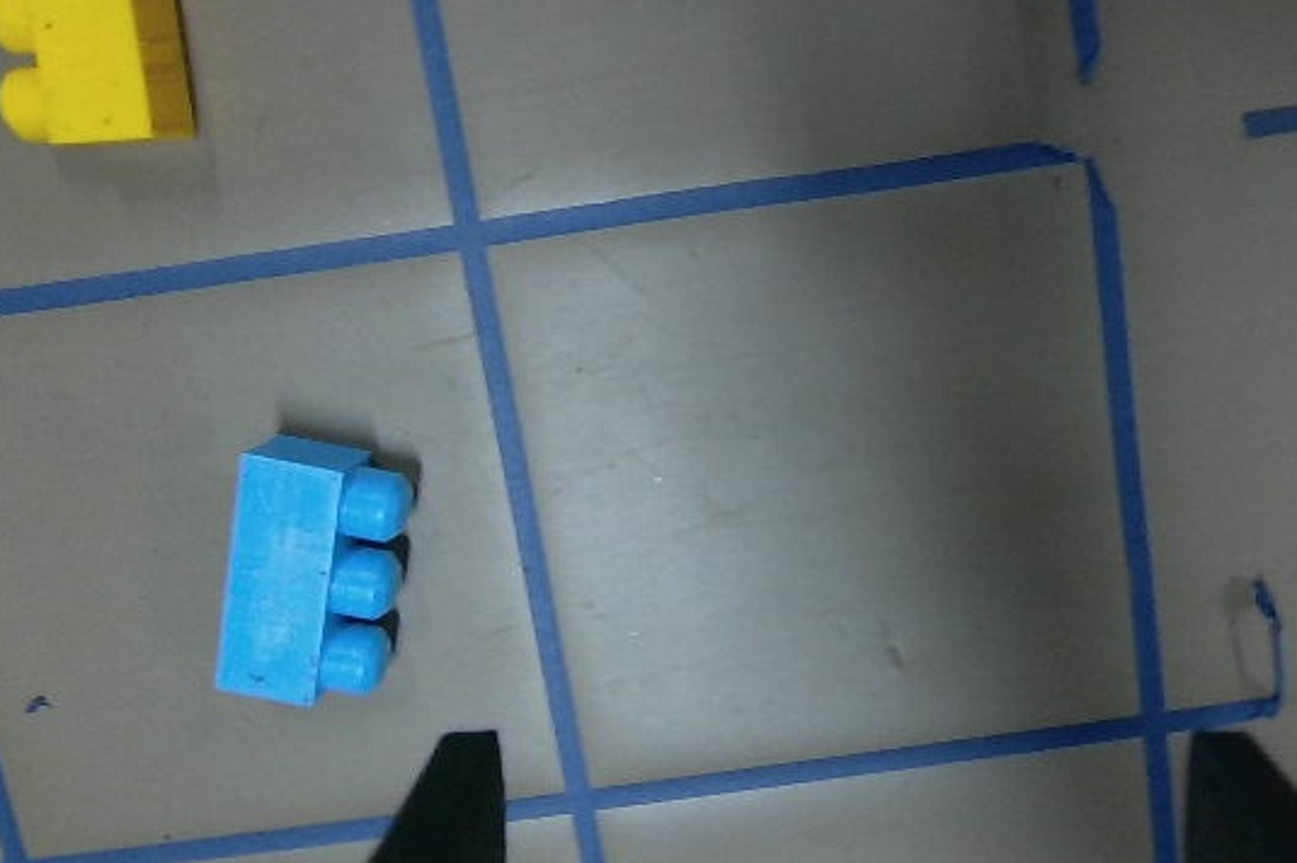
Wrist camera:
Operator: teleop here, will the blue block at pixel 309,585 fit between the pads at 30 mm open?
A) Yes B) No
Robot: B
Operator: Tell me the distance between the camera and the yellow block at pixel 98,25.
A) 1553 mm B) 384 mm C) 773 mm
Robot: B
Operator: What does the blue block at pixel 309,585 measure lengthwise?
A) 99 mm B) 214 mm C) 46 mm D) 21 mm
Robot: A
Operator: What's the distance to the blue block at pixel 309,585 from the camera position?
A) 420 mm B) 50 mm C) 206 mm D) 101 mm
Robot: A
